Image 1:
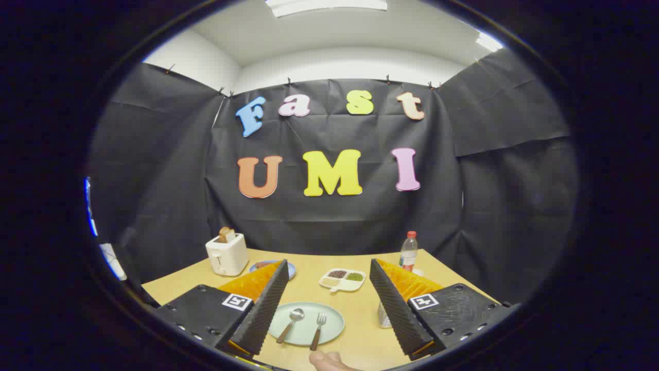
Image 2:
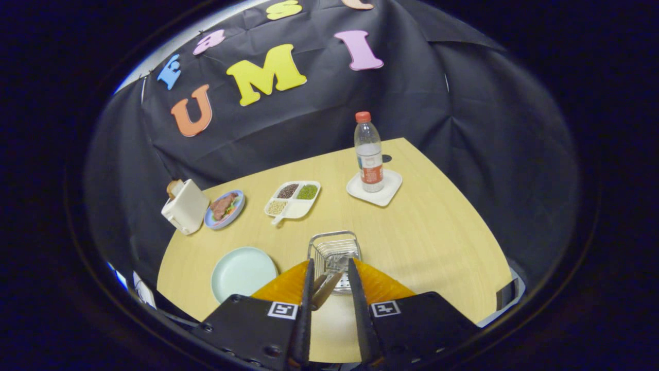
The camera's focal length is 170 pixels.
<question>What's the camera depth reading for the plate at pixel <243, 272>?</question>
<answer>From the lens, the plate at pixel <243, 272> is about 29.9 cm away.</answer>
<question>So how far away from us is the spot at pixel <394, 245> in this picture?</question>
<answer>From the viewpoint of this photo, the spot at pixel <394, 245> is 28.9 cm away.</answer>
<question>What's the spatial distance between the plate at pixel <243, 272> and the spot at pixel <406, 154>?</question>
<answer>The distance of the plate at pixel <243, 272> from the spot at pixel <406, 154> is about 64.5 cm.</answer>
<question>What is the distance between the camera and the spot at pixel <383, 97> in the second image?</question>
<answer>The estimated depth of the spot at pixel <383, 97> in the second image from the camera is 68.2 cm.</answer>
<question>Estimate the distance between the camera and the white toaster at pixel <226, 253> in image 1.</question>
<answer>The white toaster at pixel <226, 253> in image 1 appears at a camera distance of 47.0 cm.</answer>
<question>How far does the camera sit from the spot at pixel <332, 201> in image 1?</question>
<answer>Along the camera's viewing axis, the spot at pixel <332, 201> in image 1 is 100.6 cm out.</answer>
